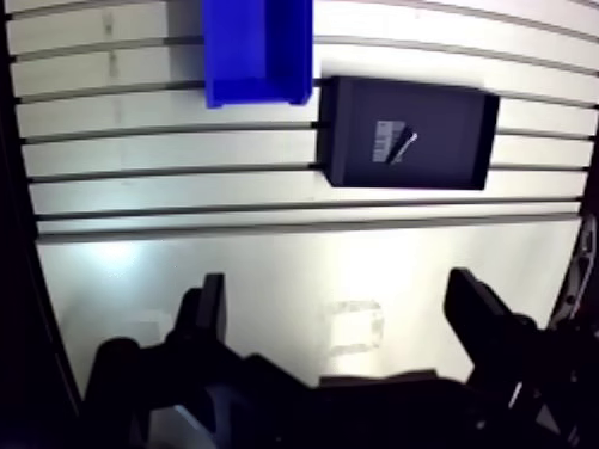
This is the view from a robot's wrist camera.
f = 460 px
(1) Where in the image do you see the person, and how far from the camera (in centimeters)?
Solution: This photo doesn't show any person.
(2) Locate the bolt with one point.
Solution: (407, 143)
(3) Work out how far the tray at (457, 161) is from the camera's viewpoint. No need to be exact. Tell me briefly.
Solution: It's roughly 56cm from the lens.
